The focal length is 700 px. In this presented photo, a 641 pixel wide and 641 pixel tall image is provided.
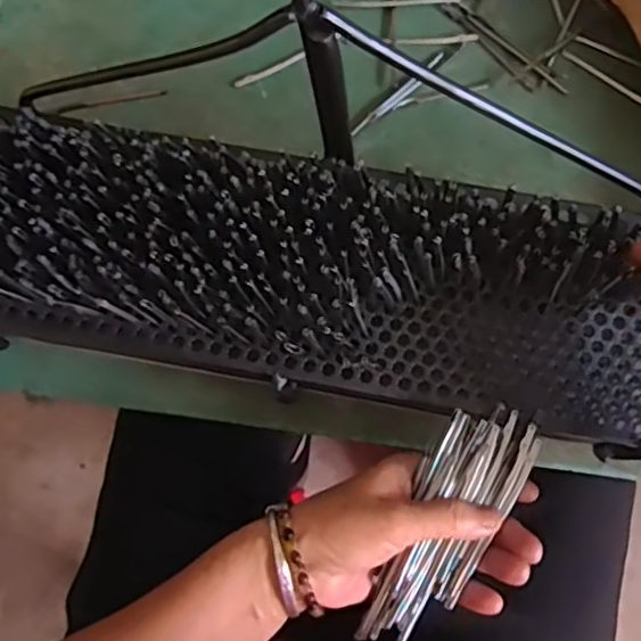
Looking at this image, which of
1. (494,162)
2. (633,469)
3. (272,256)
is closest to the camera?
(272,256)

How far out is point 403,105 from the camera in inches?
21.27

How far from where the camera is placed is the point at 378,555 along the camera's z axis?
37.4 centimetres

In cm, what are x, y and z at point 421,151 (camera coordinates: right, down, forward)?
(8.1, -13.4, 53.9)

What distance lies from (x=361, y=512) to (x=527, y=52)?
380mm

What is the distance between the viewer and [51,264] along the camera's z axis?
0.417m

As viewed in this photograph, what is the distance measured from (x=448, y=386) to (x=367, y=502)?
0.088m

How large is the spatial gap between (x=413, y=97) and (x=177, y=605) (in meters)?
0.390

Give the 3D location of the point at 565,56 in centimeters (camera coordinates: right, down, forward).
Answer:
(19.7, -21.2, 53.3)

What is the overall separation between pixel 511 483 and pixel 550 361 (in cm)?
7.8

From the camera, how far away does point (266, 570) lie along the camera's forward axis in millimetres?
382

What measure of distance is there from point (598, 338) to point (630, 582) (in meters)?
0.797

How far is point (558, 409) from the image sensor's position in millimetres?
416

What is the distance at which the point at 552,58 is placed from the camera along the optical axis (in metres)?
0.530

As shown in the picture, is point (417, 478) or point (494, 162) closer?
point (417, 478)

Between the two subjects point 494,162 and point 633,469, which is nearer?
point 633,469

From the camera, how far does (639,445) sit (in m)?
0.402

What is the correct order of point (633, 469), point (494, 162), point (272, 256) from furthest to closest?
point (494, 162) → point (633, 469) → point (272, 256)

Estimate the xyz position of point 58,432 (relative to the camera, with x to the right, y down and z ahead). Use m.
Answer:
(-0.410, 0.173, 1.166)

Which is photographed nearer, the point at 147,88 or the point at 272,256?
the point at 272,256

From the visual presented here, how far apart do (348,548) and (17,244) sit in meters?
0.253

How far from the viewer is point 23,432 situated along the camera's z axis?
1.178m

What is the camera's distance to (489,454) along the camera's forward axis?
1.318 feet
